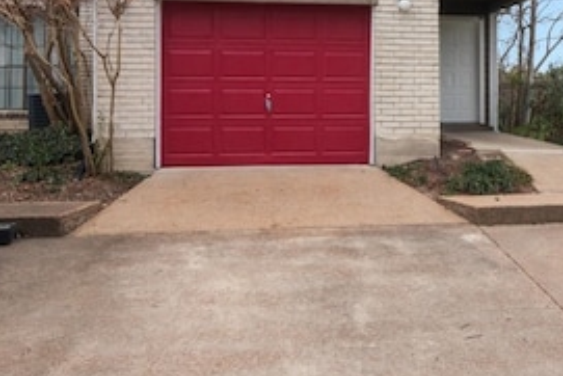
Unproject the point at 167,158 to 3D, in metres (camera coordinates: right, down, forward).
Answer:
(-1.51, -0.45, 9.62)

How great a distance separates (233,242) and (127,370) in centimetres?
248

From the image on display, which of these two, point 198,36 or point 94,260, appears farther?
point 198,36

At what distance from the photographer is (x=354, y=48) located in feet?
30.3

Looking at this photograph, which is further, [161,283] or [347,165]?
[347,165]

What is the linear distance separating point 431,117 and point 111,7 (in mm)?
4468

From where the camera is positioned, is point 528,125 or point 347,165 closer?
point 347,165

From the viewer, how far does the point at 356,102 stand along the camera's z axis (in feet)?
30.8

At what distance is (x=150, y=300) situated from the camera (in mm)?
4676

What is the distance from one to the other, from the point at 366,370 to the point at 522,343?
91 centimetres

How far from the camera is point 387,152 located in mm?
9262

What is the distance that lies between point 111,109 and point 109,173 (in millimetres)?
851

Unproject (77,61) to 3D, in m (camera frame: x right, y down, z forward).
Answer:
(-2.45, -1.62, 8.68)

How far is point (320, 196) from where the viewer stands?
24.7ft

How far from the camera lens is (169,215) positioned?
275 inches

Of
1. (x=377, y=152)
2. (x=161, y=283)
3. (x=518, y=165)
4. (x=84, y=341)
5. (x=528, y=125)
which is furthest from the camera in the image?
(x=528, y=125)

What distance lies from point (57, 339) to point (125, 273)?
122 centimetres

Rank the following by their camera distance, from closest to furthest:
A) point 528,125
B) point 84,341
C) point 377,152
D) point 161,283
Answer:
point 84,341 → point 161,283 → point 377,152 → point 528,125

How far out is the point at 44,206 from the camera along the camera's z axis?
713 centimetres

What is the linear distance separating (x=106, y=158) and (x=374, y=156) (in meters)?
3.54

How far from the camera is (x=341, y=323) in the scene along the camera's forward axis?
13.2ft

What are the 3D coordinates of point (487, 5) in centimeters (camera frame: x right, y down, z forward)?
(429, -384, 1275)

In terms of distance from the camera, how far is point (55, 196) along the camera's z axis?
8004 millimetres
